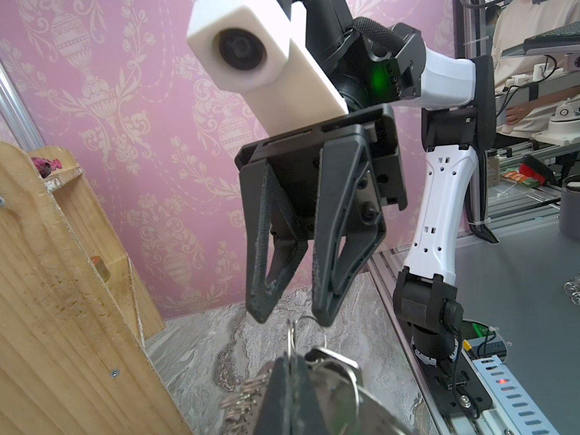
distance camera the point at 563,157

Around 115.9 cm

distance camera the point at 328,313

Around 11.5 cm

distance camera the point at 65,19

Around 57.2 cm

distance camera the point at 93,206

Around 60.8 cm

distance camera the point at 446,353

Around 42.0 cm

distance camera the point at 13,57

Around 59.9 cm

